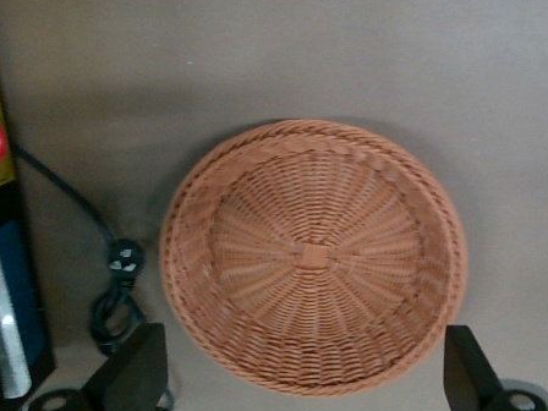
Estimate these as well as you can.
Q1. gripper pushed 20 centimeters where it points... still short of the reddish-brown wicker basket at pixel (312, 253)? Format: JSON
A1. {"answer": true}

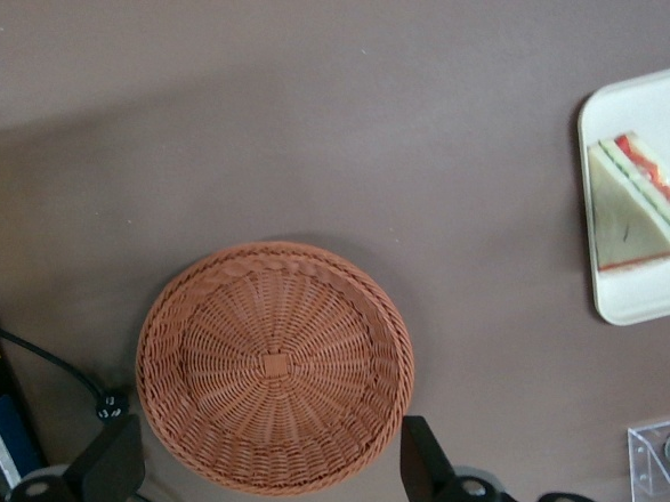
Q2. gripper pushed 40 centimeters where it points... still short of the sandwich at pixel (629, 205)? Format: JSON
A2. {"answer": false}

